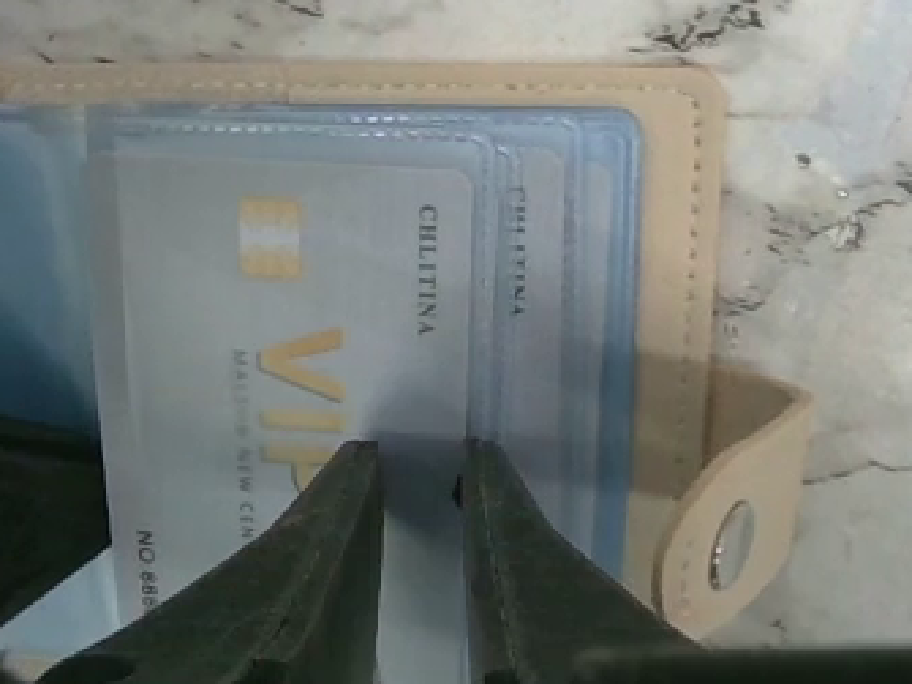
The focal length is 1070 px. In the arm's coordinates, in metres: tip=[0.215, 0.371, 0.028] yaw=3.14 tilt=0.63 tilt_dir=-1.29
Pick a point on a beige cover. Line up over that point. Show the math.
Beige cover: pixel (755, 442)
Going straight down, the gripper lands at: (425, 455)
Gap right in the image ~ 0.043 m
Gap up in the image ~ 0.014 m
Image right, in the arm's axes = (cos(yaw), sin(yaw)) = (cos(3.14), sin(3.14)) = (-1.000, 0.002)
Image up, in the arm's axes = (-sin(yaw), cos(yaw)) = (-0.002, -1.000)
Move = gap right * image right + gap up * image up = 0.043 * (-1.000, 0.002) + 0.014 * (-0.002, -1.000) = (-0.043, -0.014) m
Target = tip + move = (0.215, 0.371) + (-0.043, -0.014) = (0.172, 0.357) m
Distance to move = sqrt((-0.043)**2 + (-0.014)**2) = 0.045 m
Lined up before moving (within 0.02 m)? 0.045 >= 0.02, so no
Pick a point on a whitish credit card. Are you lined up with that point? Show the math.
Whitish credit card: pixel (281, 301)
Going straight down, the gripper lands at: (425, 455)
Gap right in the image ~ -0.021 m
Gap up in the image ~ 0.022 m
Image right, in the arm's axes = (cos(yaw), sin(yaw)) = (cos(3.14), sin(3.14)) = (-1.000, 0.002)
Image up, in the arm's axes = (-sin(yaw), cos(yaw)) = (-0.002, -1.000)
Move = gap right * image right + gap up * image up = -0.021 * (-1.000, 0.002) + 0.022 * (-0.002, -1.000) = (0.021, -0.022) m
Target = tip + move = (0.215, 0.371) + (0.021, -0.022) = (0.236, 0.349) m
Distance to move = sqrt(0.021**2 + (-0.022)**2) = 0.030 m
Lined up (within 0.02 m)? 0.030 >= 0.02, so no
